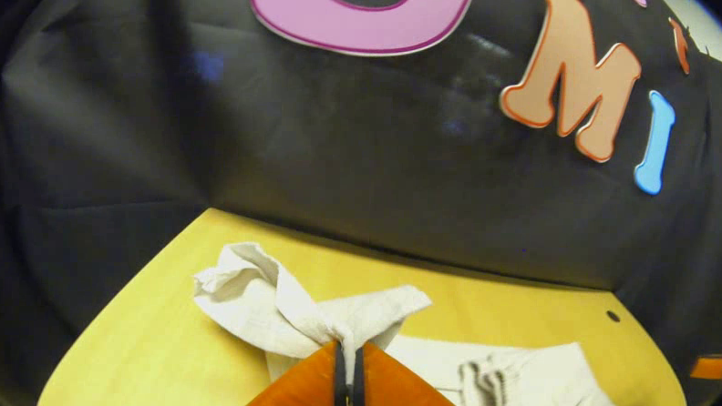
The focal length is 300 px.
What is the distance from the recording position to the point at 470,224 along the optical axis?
0.470 metres

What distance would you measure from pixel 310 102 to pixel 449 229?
0.319m

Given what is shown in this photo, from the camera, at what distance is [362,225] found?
0.480 metres

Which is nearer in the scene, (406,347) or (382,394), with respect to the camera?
(382,394)

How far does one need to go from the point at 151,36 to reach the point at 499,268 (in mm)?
766

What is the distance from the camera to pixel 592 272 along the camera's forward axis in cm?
53.9

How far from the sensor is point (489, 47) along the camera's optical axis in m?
0.306

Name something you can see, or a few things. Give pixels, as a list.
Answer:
- trousers [546,393]

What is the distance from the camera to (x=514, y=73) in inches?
12.74

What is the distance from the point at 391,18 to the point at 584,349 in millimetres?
658

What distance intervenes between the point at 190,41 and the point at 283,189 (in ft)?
0.996

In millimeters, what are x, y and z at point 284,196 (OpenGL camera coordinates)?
(-121, 13, -453)

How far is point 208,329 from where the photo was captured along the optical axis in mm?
263

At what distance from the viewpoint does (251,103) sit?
0.363 meters

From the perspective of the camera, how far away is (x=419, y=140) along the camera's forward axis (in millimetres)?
390

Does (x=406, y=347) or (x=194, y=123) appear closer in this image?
(x=406, y=347)

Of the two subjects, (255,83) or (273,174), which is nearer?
(255,83)

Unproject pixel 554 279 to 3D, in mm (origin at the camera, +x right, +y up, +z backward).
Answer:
(453, -194, -550)
